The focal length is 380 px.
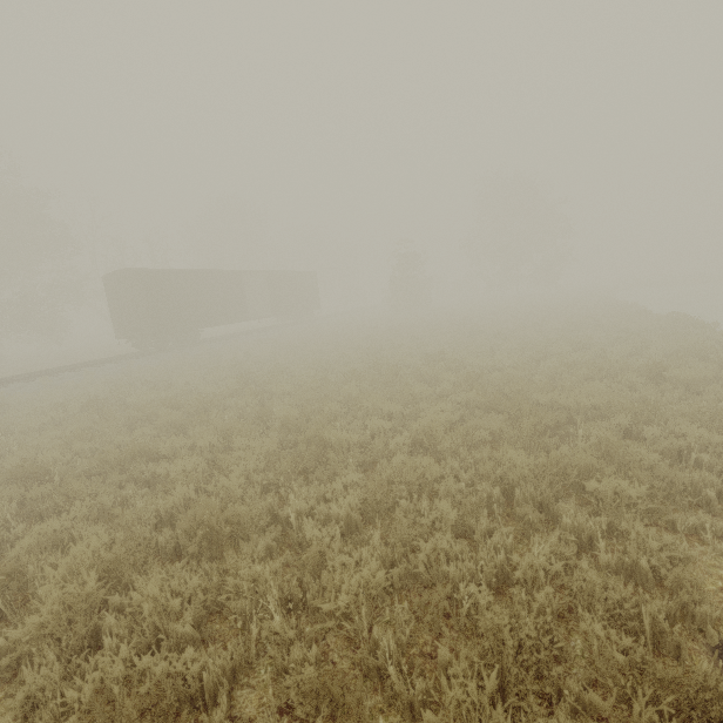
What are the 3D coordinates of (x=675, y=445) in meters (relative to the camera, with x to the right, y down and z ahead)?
(4.61, 1.23, 5.45)

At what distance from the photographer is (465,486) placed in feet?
17.4

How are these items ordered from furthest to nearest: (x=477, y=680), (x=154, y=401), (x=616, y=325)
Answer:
(x=616, y=325) → (x=154, y=401) → (x=477, y=680)

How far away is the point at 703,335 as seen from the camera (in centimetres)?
1270

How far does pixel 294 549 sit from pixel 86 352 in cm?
3351

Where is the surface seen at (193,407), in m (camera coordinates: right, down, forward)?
(-4.48, 1.23, 10.09)

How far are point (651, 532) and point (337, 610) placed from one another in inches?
124

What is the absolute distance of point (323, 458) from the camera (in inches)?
240

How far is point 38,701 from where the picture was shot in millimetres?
2952

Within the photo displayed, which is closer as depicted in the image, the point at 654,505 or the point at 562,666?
the point at 562,666

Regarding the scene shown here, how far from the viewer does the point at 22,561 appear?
14.2 feet

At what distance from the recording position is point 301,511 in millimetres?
4983

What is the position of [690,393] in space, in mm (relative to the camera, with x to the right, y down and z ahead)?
(7111, 696, 8001)

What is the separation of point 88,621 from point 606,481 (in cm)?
551

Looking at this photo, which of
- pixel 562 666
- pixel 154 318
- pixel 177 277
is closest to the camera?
pixel 562 666

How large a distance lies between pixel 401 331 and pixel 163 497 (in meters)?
18.6

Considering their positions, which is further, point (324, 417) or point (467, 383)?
point (467, 383)

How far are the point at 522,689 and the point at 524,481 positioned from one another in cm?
282

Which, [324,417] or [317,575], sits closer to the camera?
[317,575]

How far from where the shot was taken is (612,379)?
9232 millimetres

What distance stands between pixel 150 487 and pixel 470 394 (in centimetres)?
651

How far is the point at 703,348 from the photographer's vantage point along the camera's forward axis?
33.3 ft
